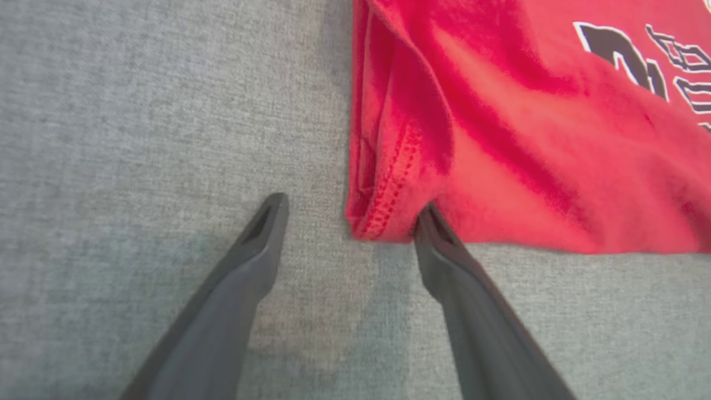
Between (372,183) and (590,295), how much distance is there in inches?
4.33

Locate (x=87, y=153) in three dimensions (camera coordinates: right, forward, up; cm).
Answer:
(-6.9, 7.6, 1.2)

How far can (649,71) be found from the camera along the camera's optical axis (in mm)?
178

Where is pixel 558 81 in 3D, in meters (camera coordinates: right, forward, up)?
(0.089, 0.138, 0.052)

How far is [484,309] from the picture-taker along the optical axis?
0.069 meters

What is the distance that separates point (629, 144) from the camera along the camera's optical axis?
142 millimetres

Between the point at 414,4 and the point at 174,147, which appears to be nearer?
the point at 174,147

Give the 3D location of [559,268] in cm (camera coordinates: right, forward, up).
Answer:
(8.4, 13.2, -2.8)

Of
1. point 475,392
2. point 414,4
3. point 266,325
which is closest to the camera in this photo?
point 475,392

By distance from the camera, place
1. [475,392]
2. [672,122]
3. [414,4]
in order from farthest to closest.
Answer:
[672,122]
[414,4]
[475,392]

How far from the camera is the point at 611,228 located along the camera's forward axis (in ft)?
0.451

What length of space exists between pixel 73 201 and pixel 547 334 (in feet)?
0.535

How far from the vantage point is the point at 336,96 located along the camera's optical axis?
10.4 cm

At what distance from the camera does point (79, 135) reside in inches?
2.96

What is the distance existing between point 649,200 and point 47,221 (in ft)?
0.724

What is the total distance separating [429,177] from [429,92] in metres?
0.028

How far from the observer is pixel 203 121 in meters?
0.087

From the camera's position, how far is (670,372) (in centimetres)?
15.6

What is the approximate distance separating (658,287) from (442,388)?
130mm

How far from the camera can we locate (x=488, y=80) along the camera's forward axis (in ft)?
0.388

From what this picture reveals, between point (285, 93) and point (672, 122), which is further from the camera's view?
point (672, 122)

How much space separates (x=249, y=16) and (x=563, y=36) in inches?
5.77

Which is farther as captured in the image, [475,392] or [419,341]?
[419,341]
